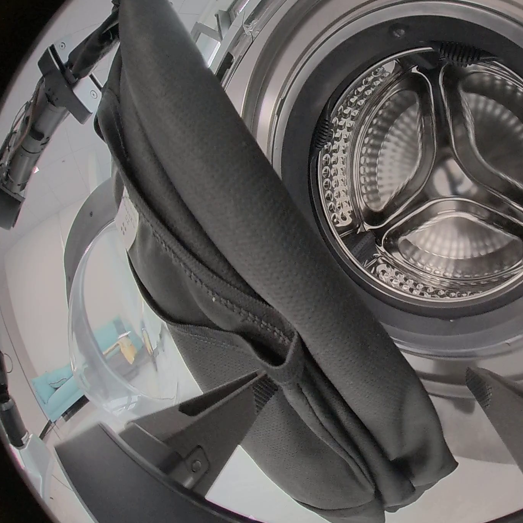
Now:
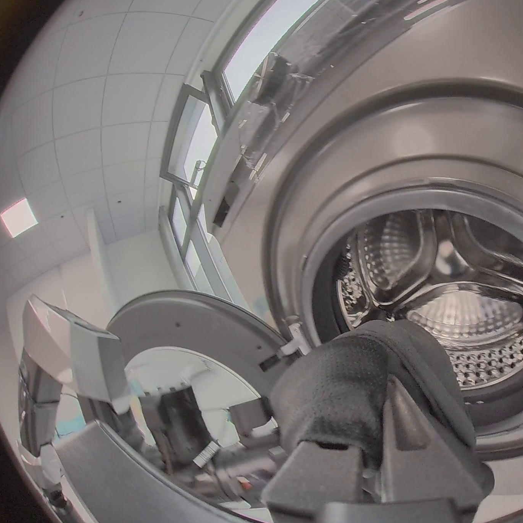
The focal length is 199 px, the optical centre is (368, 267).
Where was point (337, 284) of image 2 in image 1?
[317, 157]
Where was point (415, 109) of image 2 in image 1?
out of view
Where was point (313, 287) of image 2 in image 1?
[286, 135]
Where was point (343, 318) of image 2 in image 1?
[320, 203]
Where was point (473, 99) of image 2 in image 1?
out of view
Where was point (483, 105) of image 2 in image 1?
out of view
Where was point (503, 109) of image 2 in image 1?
out of view
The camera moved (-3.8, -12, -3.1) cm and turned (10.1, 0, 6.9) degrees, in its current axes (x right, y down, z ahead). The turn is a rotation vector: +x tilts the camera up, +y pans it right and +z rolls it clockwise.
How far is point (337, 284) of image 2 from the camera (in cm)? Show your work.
Match in image 1: (317, 157)
Lens distortion: too large to triangulate
Depth ≈ 29.7 cm
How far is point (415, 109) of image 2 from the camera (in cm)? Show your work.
Match in image 1: out of view, so can't triangulate
Depth ≈ 11.6 cm
